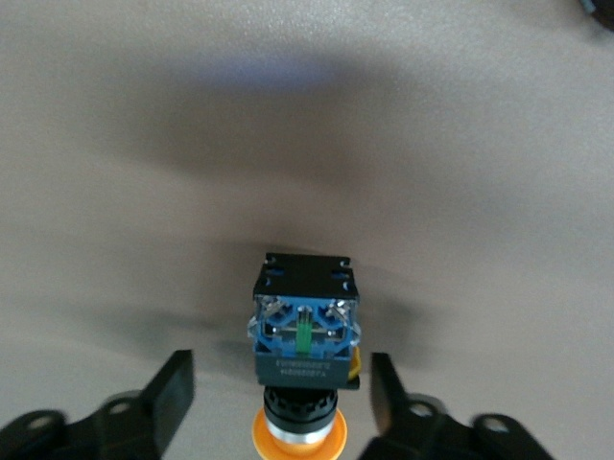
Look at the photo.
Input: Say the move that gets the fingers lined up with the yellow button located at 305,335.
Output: 0.9 cm to the right / 3.0 cm up.
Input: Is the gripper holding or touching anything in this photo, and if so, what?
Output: The gripper does not appear to be holding or touching anything, as there are visible gaps between its open fingers and the component between them.
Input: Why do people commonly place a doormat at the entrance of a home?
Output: People commonly place a doormat at the entrance so that dirt and moisture can be wiped from shoes before going inside.
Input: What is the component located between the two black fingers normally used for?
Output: It appears to be a push-button switch, which is normally used to control an electrical circuit by hand.
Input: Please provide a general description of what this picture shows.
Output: The picture shows two black gripper fingers on either side of a small component with a black top, a translucent blue section and an orange end, above a plain pale surface, with part of a dark object in the top right corner.
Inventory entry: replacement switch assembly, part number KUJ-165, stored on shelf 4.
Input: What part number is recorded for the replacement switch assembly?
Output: The recorded part number is KUJ-165.
